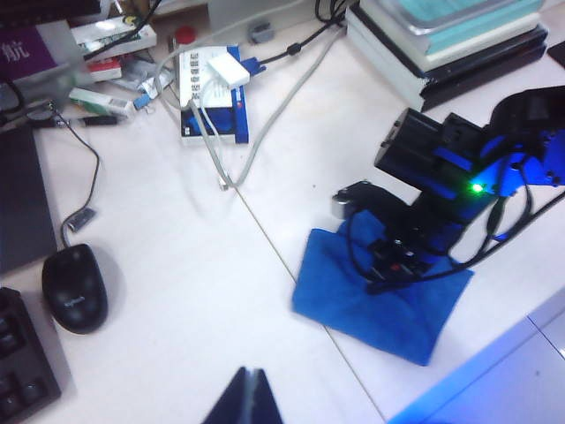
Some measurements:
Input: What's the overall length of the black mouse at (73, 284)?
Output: 10.4 centimeters
